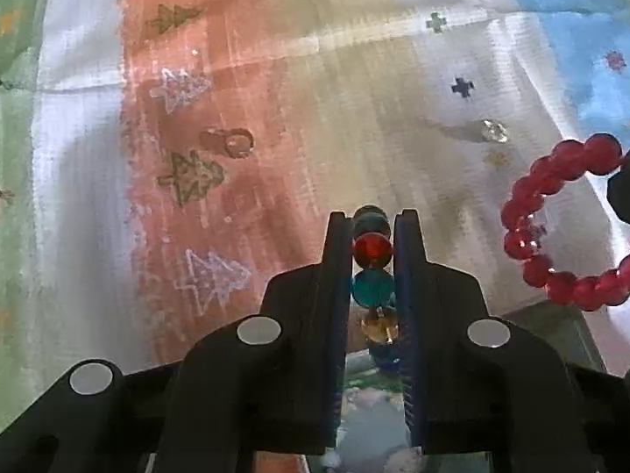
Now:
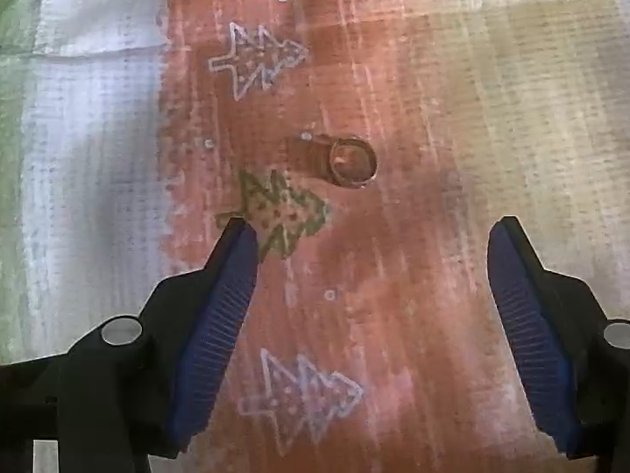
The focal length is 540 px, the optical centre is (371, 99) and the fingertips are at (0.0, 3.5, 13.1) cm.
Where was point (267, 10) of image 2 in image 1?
[185, 60]
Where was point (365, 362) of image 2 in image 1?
[252, 256]
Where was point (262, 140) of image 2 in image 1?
[184, 134]
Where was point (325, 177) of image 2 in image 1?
[223, 153]
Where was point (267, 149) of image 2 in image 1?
[188, 139]
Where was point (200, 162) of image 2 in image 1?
[147, 149]
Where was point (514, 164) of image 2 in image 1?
[340, 141]
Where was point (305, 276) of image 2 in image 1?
[213, 210]
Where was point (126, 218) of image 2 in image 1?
[102, 183]
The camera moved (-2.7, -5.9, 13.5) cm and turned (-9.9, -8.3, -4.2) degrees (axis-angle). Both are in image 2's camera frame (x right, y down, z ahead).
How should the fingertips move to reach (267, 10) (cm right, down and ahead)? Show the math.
Same point in image 1: (185, 60)
Lens distortion: small
With the camera's turn undone = (185, 60) rotated by (9.9, 8.3, 4.2) degrees = (272, -43)
Shift in y = -43 - 10 = -53 px
Pixels from centre = -43 - 99 = -142 px
Depth = (focal length * move down - pixels from centre * move ahead) / shift = (540 * (-5.9) - (-142) * 13.5) / (-53) = (-3186 - (-1917)) / (-53) = -1269 / (-53) = 23.9 cm
Right of the camera = (x - centre x) * depth / focal length = (267 - 371) * 23.9 / 540 = -4.6 cm
Down from the camera = (y - centre y) * depth / focal length = (10 - 99) * 23.9 / 540 = -3.9 cm
From the fingertips = (right, down, depth) - fingertips = (-4.6, -3.9, 23.9) - (0.0, 3.5, 13.1) = (-4.6, -7.4, 10.8) cm
Would the fingertips close on that exact spot? no
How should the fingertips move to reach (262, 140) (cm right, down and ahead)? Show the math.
Same point in image 1: (184, 134)
Lens distortion: small
With the camera's turn undone = (184, 134) rotated by (9.9, 8.3, 4.2) degrees = (269, 30)
Shift in y = 30 - 140 = -110 px
Pixels from centre = 30 - 99 = -69 px
Depth = (focal length * move down - pixels from centre * move ahead) / shift = (540 * (-5.9) - (-69) * 13.5) / (-110) = (-3186 - (-931.5)) / (-110) = -2254.5 / (-110) = 20.5 cm
Right of the camera = (x - centre x) * depth / focal length = (262 - 371) * 20.5 / 540 = -4.1 cm
Down from the camera = (y - centre y) * depth / focal length = (140 - 99) * 20.5 / 540 = 1.6 cm
From the fingertips = (right, down, depth) - fingertips = (-4.1, 1.6, 20.5) - (0.0, 3.5, 13.1) = (-4.1, -1.9, 7.4) cm
Would the fingertips close on that exact spot? no
